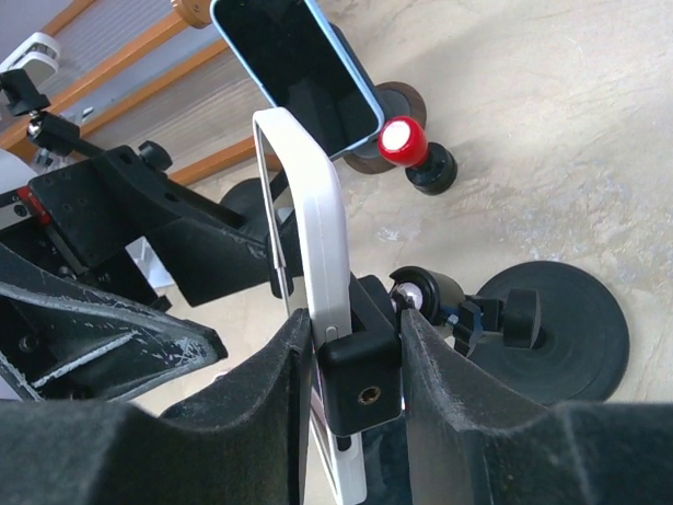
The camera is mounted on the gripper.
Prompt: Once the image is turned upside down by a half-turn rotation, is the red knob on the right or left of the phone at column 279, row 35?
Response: left

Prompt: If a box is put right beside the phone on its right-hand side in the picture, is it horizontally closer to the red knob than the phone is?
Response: yes

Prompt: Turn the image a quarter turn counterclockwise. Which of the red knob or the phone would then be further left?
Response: the phone

